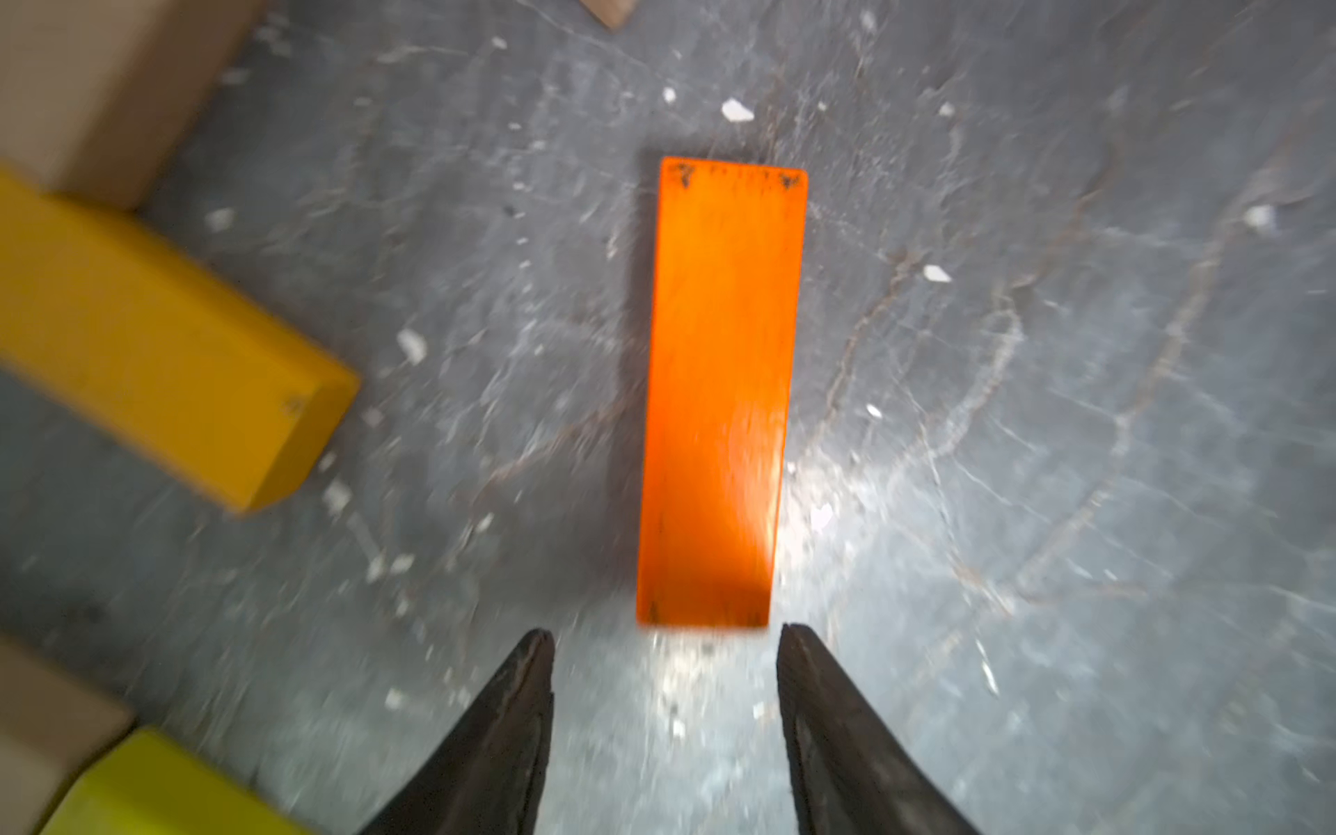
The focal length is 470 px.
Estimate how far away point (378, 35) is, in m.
0.092
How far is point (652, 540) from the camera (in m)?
0.090
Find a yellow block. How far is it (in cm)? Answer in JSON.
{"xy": [127, 332], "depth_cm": 8.3}
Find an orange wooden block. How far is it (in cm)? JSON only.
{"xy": [730, 210], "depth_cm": 8.3}
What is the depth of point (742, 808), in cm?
11.7
